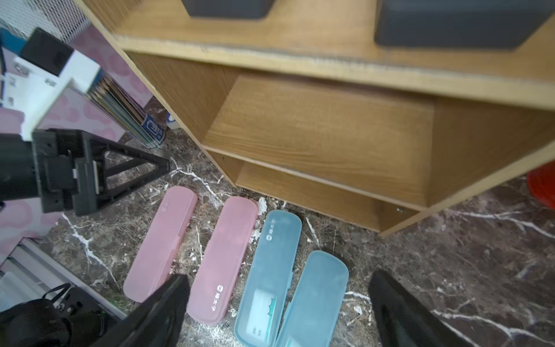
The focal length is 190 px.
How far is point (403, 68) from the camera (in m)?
0.100
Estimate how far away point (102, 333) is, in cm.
35.5
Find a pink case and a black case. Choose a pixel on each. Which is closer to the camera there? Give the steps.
Pink case: at (149, 271), depth: about 38.4 cm
Black case: at (413, 23), depth: about 9.3 cm
Compare the depths: 9.3 < 38.4
Closer to the camera: black case
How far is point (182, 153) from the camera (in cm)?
51.4
